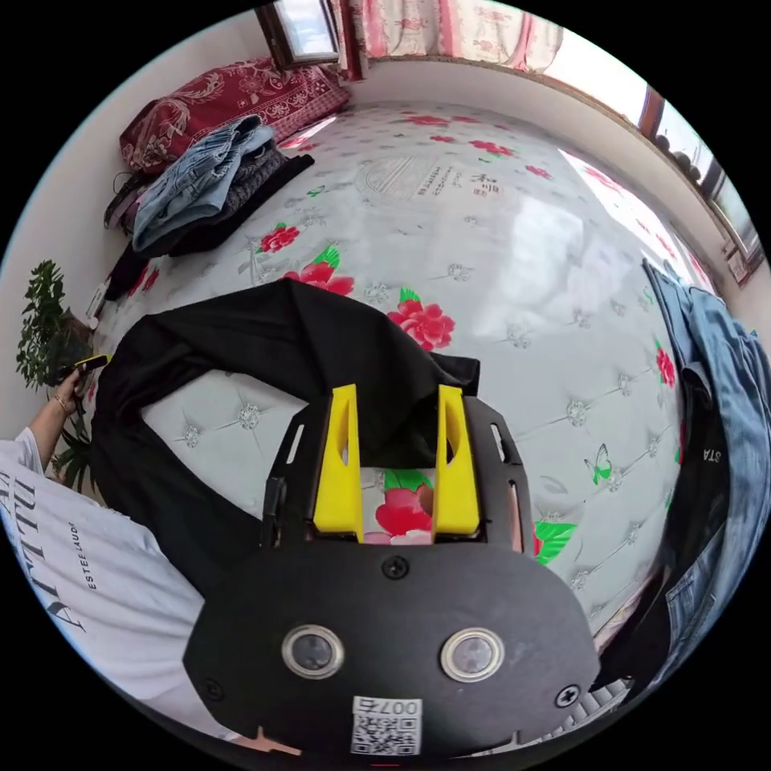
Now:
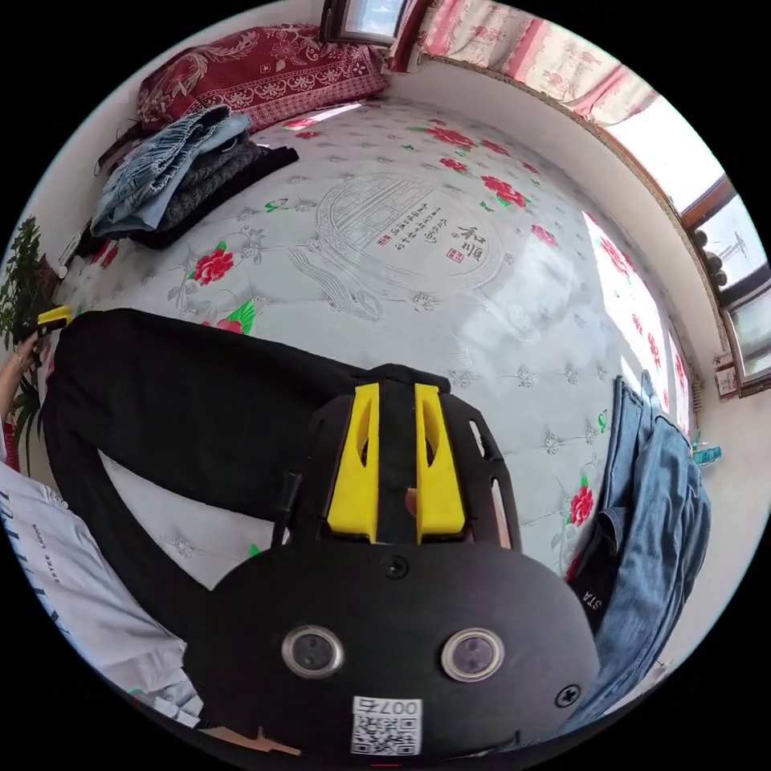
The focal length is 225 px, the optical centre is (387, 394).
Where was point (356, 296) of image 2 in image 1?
[421, 225]
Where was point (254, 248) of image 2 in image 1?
[315, 218]
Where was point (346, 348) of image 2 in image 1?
[430, 256]
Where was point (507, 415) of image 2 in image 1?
[574, 288]
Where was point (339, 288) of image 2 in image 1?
[404, 224]
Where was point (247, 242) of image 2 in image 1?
[305, 216]
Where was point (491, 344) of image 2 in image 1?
[537, 242]
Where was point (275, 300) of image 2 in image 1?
[353, 241]
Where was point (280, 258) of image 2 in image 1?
[343, 217]
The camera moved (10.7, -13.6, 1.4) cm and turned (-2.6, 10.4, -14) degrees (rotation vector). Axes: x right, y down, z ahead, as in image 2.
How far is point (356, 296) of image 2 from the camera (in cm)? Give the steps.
In image 1: (421, 225)
Lens distortion: too large to triangulate
Depth ≈ 28.6 cm
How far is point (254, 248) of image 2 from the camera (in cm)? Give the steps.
In image 1: (315, 218)
Lens distortion: too large to triangulate
Depth ≈ 28.1 cm
